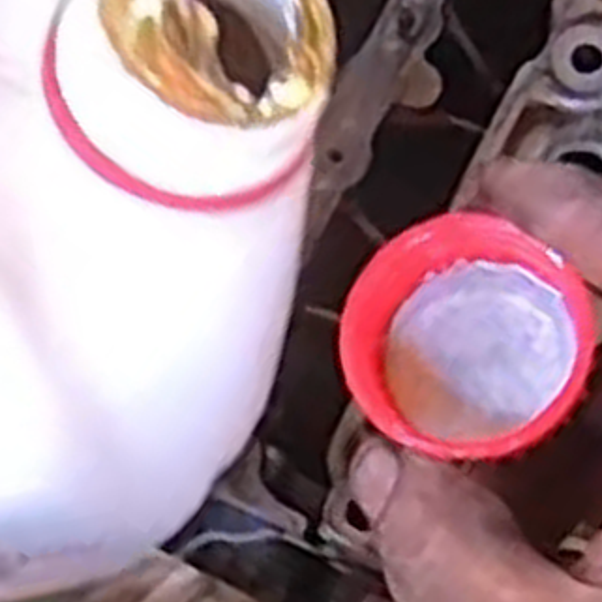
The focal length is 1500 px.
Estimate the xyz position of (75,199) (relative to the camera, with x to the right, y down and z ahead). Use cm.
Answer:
(-3.6, -1.6, 24.6)

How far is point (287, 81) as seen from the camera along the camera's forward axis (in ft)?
0.751

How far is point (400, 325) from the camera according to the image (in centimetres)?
28.7

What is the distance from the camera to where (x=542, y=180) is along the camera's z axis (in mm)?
258

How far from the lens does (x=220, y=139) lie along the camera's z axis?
226mm

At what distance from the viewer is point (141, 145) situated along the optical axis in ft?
0.743

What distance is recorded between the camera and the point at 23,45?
0.798ft

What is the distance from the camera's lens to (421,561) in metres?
0.247

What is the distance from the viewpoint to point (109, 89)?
0.730 ft

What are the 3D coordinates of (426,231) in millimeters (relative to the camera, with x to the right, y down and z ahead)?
(23, -13, 273)

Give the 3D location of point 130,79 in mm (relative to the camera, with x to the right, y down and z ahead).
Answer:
(-24, -32, 221)

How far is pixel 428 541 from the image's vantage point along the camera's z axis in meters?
0.248
